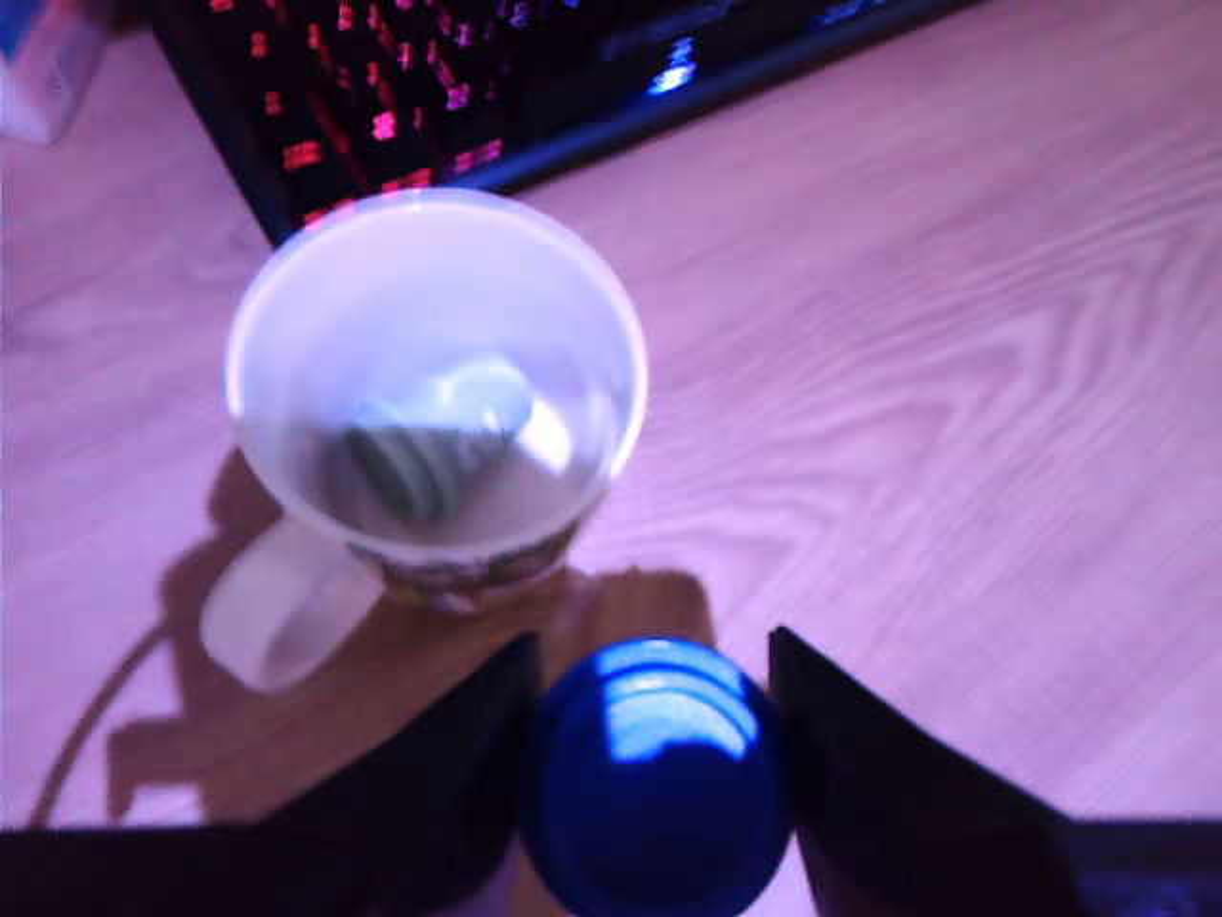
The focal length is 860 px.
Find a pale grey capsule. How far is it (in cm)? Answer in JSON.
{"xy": [434, 446], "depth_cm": 21.1}
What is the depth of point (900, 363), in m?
0.278
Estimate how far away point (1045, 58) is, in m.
0.336
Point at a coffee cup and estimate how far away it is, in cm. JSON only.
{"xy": [434, 394], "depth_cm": 21.8}
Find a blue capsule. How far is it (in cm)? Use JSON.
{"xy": [655, 772], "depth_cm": 10.2}
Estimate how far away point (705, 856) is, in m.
0.099
